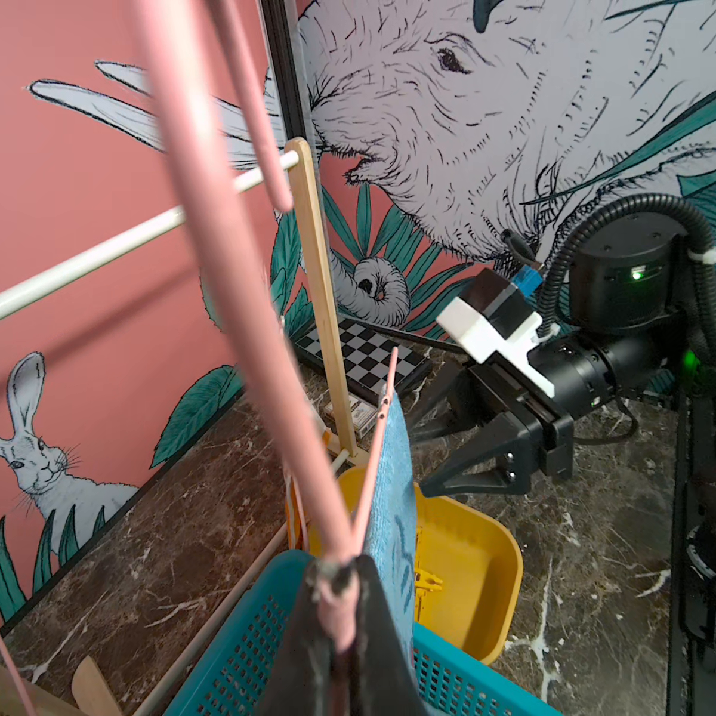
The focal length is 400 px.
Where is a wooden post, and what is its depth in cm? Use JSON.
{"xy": [303, 180], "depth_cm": 41.6}
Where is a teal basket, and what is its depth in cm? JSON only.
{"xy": [462, 687], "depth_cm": 36.2}
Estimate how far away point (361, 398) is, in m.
0.749
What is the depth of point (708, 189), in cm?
52.9
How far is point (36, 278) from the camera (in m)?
0.257
